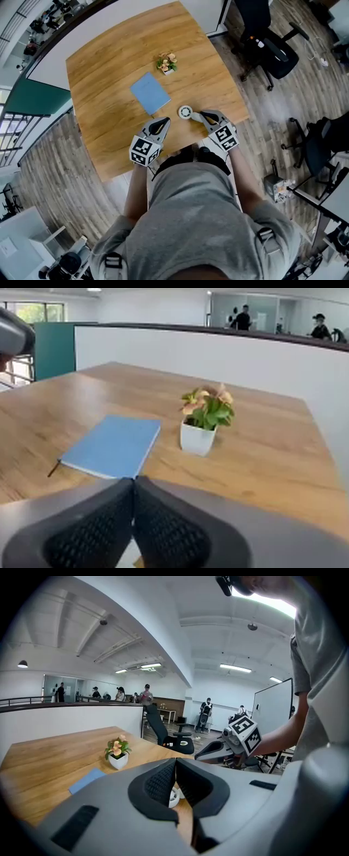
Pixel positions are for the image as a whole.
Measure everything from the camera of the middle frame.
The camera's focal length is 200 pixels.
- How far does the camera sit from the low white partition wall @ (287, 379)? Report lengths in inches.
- It's about 33.1 inches away.
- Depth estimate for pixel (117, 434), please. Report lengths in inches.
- I'd say 17.8 inches.
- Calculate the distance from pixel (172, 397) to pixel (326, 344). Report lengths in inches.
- I get 26.5 inches.
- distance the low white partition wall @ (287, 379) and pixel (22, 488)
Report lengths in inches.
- I'd say 38.1 inches.
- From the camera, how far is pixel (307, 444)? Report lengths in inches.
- Somewhere near 20.6 inches.
